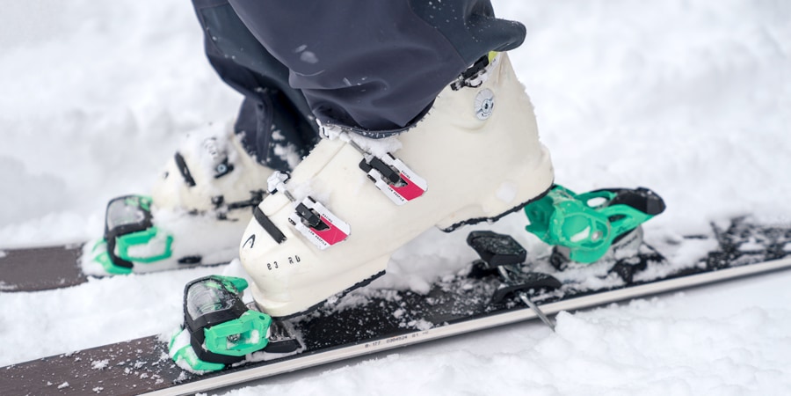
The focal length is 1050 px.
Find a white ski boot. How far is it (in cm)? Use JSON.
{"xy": [395, 191], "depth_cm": 90.3}
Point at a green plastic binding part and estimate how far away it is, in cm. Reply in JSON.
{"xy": [581, 221], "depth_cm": 101.0}
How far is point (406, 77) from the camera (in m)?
0.842
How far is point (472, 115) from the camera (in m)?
0.919
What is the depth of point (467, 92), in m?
0.912
